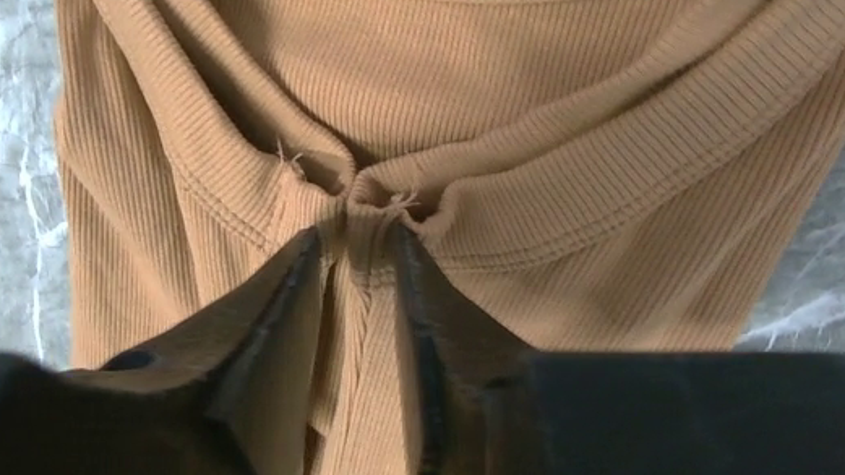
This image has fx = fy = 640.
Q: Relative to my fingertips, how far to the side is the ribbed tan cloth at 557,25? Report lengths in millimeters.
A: 43 mm to the right.
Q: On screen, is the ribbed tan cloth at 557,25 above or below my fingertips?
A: Above.
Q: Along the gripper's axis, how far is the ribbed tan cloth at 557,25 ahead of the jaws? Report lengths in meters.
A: 0.027 m.
